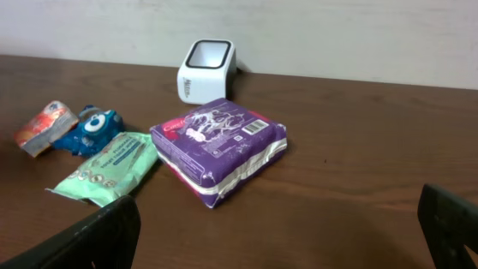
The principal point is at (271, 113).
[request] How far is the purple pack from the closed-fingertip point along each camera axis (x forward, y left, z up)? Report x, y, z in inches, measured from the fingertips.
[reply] (8.3, 2.2, -0.1)
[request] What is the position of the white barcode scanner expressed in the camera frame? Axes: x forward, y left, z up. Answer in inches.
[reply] (18.7, 4.5, 2.9)
